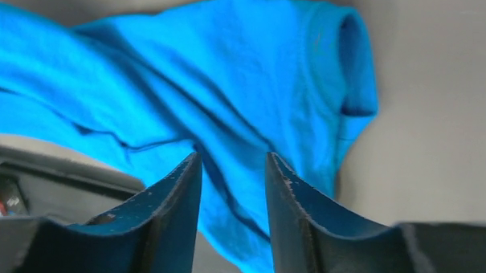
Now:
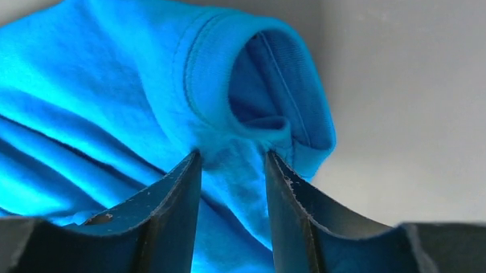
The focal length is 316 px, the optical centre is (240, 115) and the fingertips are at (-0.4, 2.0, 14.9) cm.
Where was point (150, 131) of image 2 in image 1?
[252, 88]
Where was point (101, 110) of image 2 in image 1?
[221, 70]
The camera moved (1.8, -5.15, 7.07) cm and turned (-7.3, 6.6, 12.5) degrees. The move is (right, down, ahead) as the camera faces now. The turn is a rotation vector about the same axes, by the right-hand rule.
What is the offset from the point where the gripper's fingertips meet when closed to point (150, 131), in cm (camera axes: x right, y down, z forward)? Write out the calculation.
Same point in image 1: (252, 88)
Lens distortion: small
Without the rotation = (252, 88) rotated by (7.3, -6.6, -12.5) degrees = (205, 49)
Shift in y = 49 - 131 = -82 px
Pixels from centre = 49 - 115 = -66 px
Depth = (focal length * move down - pixels from centre * move ahead) / shift = (316 * (-5.15) - (-66) * 7.07) / (-82) = (-1627.4 - (-466.62)) / (-82) = -1160.78 / (-82) = 14.2 cm
Right of the camera = (x - centre x) * depth / focal length = (150 - 240) * 14.2 / 316 = -4.0 cm
Down from the camera = (y - centre y) * depth / focal length = (131 - 115) * 14.2 / 316 = 0.7 cm
From the fingertips = (right, down, depth) - fingertips = (-4.0, 0.7, 14.2) - (-0.4, 2.0, 14.9) = (-3.6, -1.3, -0.7) cm
Between the fingers? maybe
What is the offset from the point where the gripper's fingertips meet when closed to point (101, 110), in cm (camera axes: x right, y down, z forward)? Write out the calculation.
Same point in image 1: (221, 70)
Lens distortion: small
Without the rotation = (221, 70) rotated by (7.3, -6.6, -12.5) degrees = (169, 37)
Shift in y = 37 - 110 = -73 px
Pixels from centre = 37 - 115 = -78 px
Depth = (focal length * move down - pixels from centre * move ahead) / shift = (316 * (-5.15) - (-78) * 7.07) / (-73) = (-1627.4 - (-551.46)) / (-73) = -1075.94 / (-73) = 14.7 cm
Right of the camera = (x - centre x) * depth / focal length = (101 - 240) * 14.7 / 316 = -6.5 cm
Down from the camera = (y - centre y) * depth / focal length = (110 - 115) * 14.7 / 316 = -0.2 cm
From the fingertips = (right, down, depth) - fingertips = (-6.5, -0.2, 14.7) - (-0.4, 2.0, 14.9) = (-6.1, -2.2, -0.2) cm
Between the fingers? no
